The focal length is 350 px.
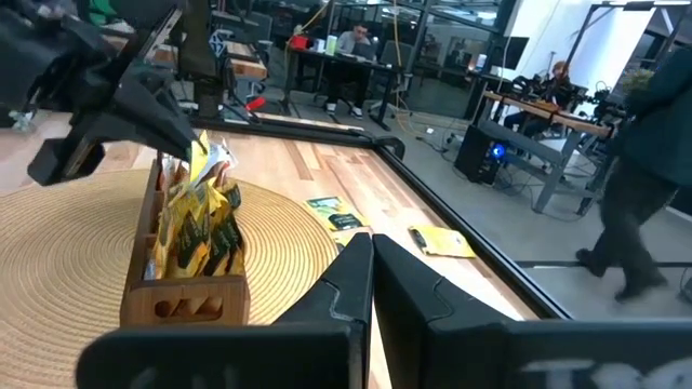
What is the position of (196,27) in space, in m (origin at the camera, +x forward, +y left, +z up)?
(0.583, 0.247, 0.275)

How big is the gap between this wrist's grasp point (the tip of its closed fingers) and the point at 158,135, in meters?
0.246

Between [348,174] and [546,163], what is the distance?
11.044 feet

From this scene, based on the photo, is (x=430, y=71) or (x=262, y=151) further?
(x=430, y=71)

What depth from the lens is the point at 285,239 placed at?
406 mm

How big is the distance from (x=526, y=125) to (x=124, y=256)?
376.6 cm

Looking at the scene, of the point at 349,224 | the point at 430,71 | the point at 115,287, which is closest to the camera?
the point at 115,287

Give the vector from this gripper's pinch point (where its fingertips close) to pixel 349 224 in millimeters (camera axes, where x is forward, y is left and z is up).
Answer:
(363, 3, -24)

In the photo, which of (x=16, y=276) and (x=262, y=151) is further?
(x=262, y=151)

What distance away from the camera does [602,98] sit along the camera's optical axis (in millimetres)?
3079

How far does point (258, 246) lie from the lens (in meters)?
0.381

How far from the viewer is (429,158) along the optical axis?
3.931 meters

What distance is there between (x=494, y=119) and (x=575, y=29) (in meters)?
1.202

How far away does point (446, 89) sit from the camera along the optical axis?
4.782m

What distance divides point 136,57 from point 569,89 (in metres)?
3.699

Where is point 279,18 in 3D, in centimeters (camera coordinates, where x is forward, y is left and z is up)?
(397.3, 73.4, 196.9)

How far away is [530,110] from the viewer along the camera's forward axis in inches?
122.56

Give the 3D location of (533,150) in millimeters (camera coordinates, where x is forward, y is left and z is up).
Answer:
(3145, -1706, 373)

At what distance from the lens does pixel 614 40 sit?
11.236 feet

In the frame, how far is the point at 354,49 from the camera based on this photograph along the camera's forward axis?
3.912 m

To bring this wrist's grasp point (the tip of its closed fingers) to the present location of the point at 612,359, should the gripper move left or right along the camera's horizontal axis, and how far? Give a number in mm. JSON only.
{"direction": "right", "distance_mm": 16}

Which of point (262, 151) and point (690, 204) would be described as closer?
point (262, 151)

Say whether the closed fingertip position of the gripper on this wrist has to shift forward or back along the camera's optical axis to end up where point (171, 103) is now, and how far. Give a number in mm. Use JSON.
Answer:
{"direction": "forward", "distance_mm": 188}

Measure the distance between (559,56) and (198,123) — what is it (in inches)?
165.70

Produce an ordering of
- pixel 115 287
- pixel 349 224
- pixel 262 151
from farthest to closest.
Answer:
pixel 262 151
pixel 349 224
pixel 115 287

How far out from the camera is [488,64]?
403.6 cm

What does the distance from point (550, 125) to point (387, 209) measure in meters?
3.292
